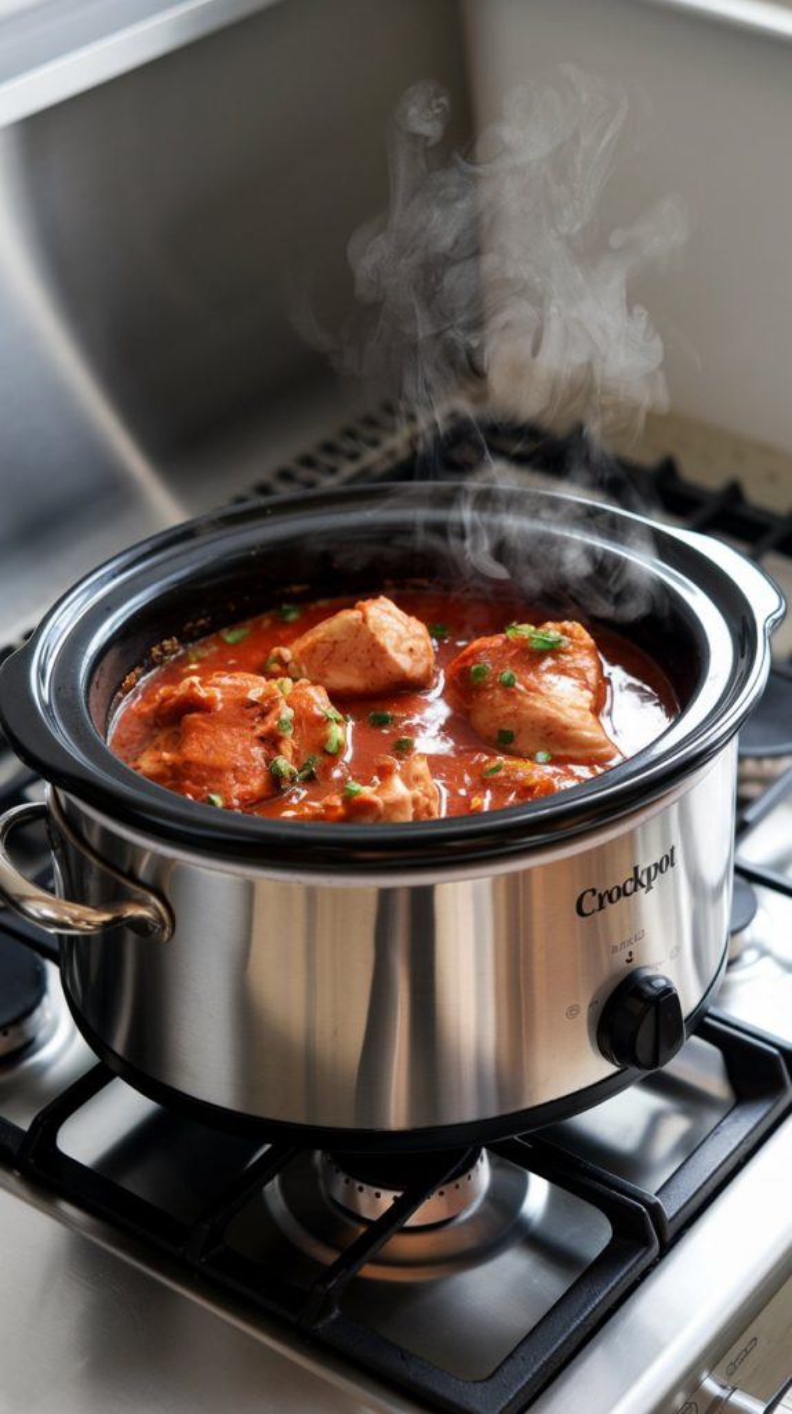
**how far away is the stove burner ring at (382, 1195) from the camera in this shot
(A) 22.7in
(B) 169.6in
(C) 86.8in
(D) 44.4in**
D

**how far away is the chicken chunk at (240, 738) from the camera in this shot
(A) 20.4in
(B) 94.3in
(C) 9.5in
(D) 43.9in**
D

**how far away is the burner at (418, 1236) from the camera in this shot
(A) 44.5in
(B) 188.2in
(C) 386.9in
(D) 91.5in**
A

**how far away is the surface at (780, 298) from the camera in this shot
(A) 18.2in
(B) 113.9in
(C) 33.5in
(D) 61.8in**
D

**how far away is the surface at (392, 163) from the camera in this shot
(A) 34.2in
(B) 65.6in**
B

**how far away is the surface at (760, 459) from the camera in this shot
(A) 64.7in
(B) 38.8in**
A

